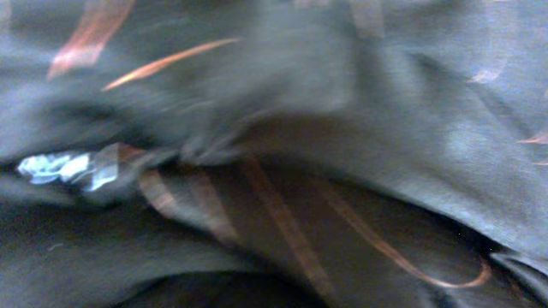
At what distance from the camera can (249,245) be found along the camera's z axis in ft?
0.32
